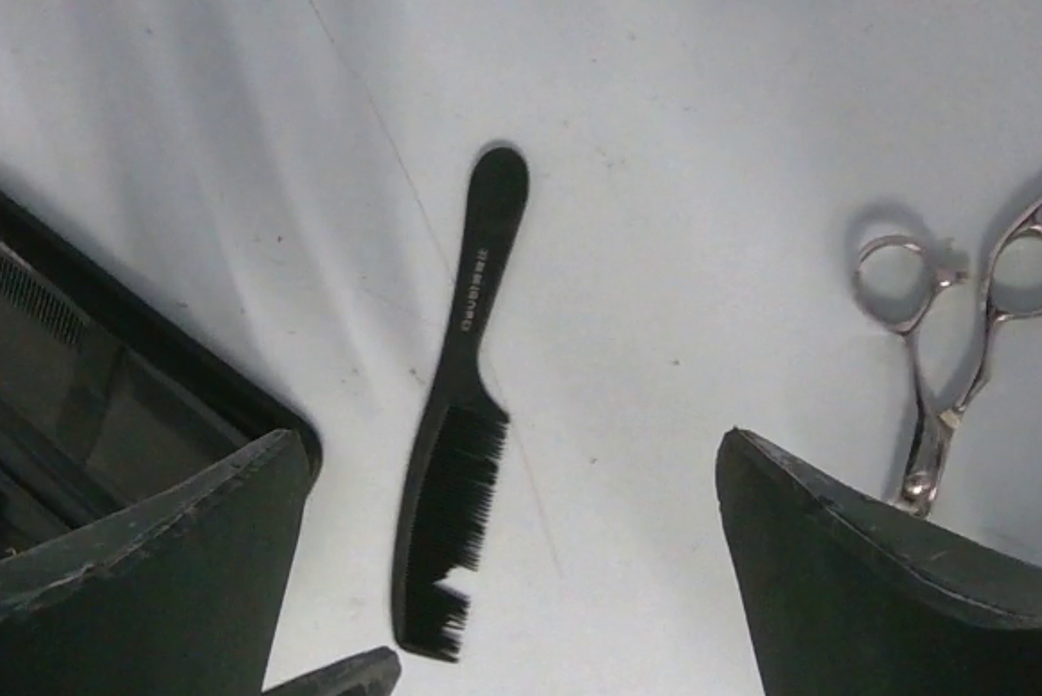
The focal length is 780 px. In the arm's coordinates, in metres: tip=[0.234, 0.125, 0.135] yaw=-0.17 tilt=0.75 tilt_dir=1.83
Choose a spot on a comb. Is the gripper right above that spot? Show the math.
Comb: at (460, 430)
Where the gripper would land: (643, 340)
Gap right in the image ~ -0.067 m
Gap up in the image ~ -0.039 m
Image right, in the arm's axes = (cos(yaw), sin(yaw)) = (cos(-0.17), sin(-0.17)) = (0.986, -0.169)
Image up, in the arm's axes = (-sin(yaw), cos(yaw)) = (0.169, 0.986)
Move = gap right * image right + gap up * image up = -0.067 * (0.986, -0.169) + (-0.039) * (0.169, 0.986) = (-0.073, -0.027) m
Goal = tip + move = (0.234, 0.125) + (-0.073, -0.027) = (0.161, 0.098) m
Distance to move = sqrt((-0.073)**2 + (-0.027)**2) = 0.078 m
Lined up (within 0.02 m)? 0.078 >= 0.02, so no
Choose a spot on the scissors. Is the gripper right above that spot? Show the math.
Scissors: at (936, 421)
Where the gripper would land: (643, 340)
Gap right in the image ~ 0.091 m
Gap up in the image ~ -0.020 m
Image right, in the arm's axes = (cos(yaw), sin(yaw)) = (cos(-0.17), sin(-0.17)) = (0.986, -0.169)
Image up, in the arm's axes = (-sin(yaw), cos(yaw)) = (0.169, 0.986)
Move = gap right * image right + gap up * image up = 0.091 * (0.986, -0.169) + (-0.020) * (0.169, 0.986) = (0.086, -0.035) m
Goal = tip + move = (0.234, 0.125) + (0.086, -0.035) = (0.320, 0.090) m
Distance to move = sqrt(0.086**2 + (-0.035)**2) = 0.093 m
Lined up (within 0.02 m)? 0.093 >= 0.02, so no
